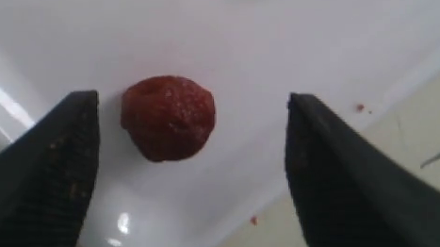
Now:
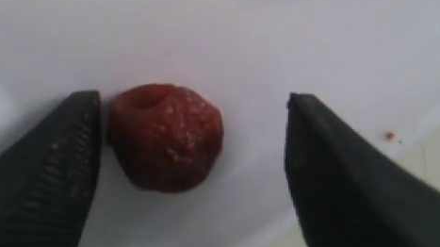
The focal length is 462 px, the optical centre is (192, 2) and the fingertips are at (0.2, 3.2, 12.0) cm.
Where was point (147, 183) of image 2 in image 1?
[153, 152]
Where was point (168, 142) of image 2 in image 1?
[168, 118]
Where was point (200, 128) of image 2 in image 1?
[195, 107]
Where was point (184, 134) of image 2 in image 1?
[180, 111]
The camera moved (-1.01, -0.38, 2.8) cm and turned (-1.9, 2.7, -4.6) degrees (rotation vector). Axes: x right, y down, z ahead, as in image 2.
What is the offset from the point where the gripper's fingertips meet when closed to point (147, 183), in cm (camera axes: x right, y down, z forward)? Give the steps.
Match in image 1: (153, 152)
Lens distortion: small
Without the rotation = (153, 152) rotated by (1.9, -2.7, 4.6) degrees = (120, 132)
Parallax in y = 132 − 183 = -51 px
Pixels from centre = 132 − 2 = 130 px
Depth = (focal length × move down − pixels from centre × move ahead) / parallax = (462 × (-0.38) − 130 × 2.8) / (-51) = (-175.56 − 364) / (-51) = -539.56 / (-51) = 10.6 cm
Right of the camera = (x − centre x) × depth / focal length = (147 − 192) × 10.6 / 462 = -1.0 cm
Down from the camera = (y − centre y) × depth / focal length = (183 − 2) × 10.6 / 462 = 4.2 cm
Offset = (right, down, depth) − fingertips = (-1.0, 4.2, 10.6) − (0.2, 3.2, 12.0) = (-1.2, 1.0, -1.4) cm
Between the fingers? yes
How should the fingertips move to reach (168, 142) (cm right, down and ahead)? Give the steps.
Match in image 1: (168, 118)
Lens distortion: small
Without the rotation = (168, 118) rotated by (1.9, -2.7, 4.6) degrees = (138, 99)
Parallax in y = 99 − 142 = -43 px
Pixels from centre = 99 − 2 = 97 px
Depth = (focal length × move down − pixels from centre × move ahead) / parallax = (462 × (-0.38) − 97 × 2.8) / (-43) = (-175.56 − 271.6) / (-43) = -447.16 / (-43) = 10.4 cm
Right of the camera = (x − centre x) × depth / focal length = (168 − 192) × 10.4 / 462 = -0.5 cm
Down from the camera = (y − centre y) × depth / focal length = (142 − 2) × 10.4 / 462 = 3.2 cm
Offset = (right, down, depth) − fingertips = (-0.5, 3.2, 10.4) − (0.2, 3.2, 12.0) = (-0.7, 0.0, -1.6) cm
Between the fingers? yes
